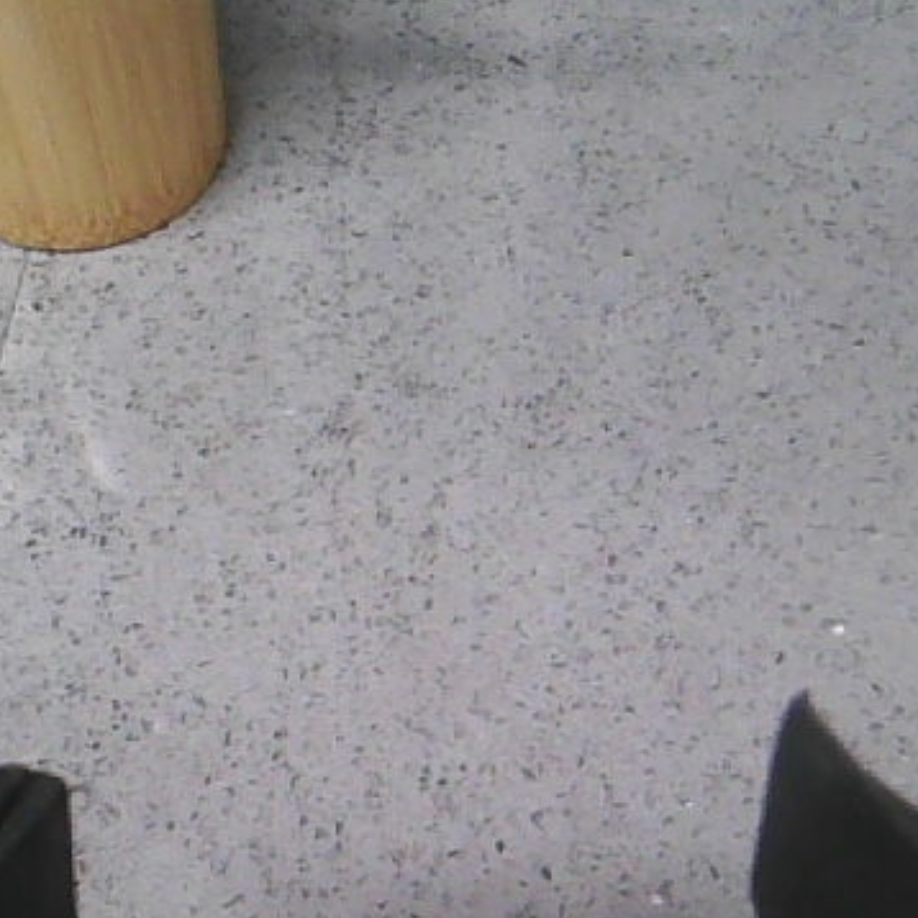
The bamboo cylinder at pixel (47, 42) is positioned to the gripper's left.
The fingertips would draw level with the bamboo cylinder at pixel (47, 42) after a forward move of 19.2 cm.
